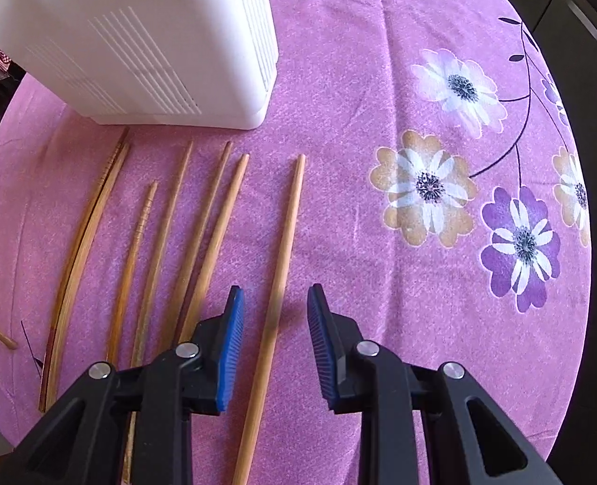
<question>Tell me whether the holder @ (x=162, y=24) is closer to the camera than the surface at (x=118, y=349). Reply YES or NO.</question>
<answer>YES.</answer>
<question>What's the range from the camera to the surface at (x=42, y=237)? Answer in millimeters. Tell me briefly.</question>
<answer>From the viewpoint of this photo, the surface at (x=42, y=237) is 151 millimeters away.</answer>
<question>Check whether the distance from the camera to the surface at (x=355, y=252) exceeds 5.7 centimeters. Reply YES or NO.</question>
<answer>YES.</answer>
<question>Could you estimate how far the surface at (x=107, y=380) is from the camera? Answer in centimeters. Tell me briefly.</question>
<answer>From where the picture was taken, the surface at (x=107, y=380) is about 6.0 centimeters away.</answer>
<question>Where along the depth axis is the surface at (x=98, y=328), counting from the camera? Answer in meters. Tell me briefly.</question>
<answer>The estimated depth of the surface at (x=98, y=328) from the camera is 0.138 meters.</answer>
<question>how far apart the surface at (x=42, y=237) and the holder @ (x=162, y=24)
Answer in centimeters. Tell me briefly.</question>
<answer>Going straight from the surface at (x=42, y=237) to the holder @ (x=162, y=24) covers 17.9 centimeters.</answer>
